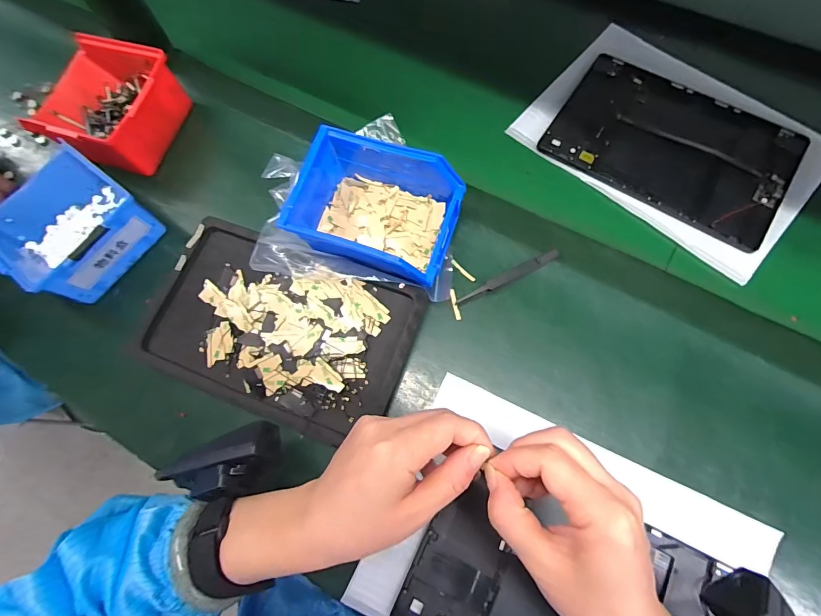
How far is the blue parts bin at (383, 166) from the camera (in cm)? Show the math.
Edges: (297, 175), (454, 232)
Actual size parallel to the image plane ≈ 16.1 cm
Size in pixels = √((454 − 297)² + (232 − 175)²) = 167 px
Focal length ≈ 390 px
Distance = focal length × actual size ÷ size in pixels = 390 × 16.1 ÷ 167 = 37.6 cm
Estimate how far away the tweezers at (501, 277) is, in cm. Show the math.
Edges: (456, 301), (558, 252)
Actual size parallel to the image plane ≈ 11.1 cm
Size in pixels = √((558 − 456)² + (301 − 252)²) = 113 px
Distance = focal length × actual size ÷ size in pixels = 390 × 11.1 ÷ 113 = 38.3 cm
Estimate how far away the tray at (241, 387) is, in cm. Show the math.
Edges: (170, 283), (400, 380)
Actual size parallel to the image plane ≈ 24.0 cm
Size in pixels = √((400 − 170)² + (380 − 283)²) = 250 px
Distance = focal length × actual size ÷ size in pixels = 390 × 24.0 ÷ 250 = 37.4 cm
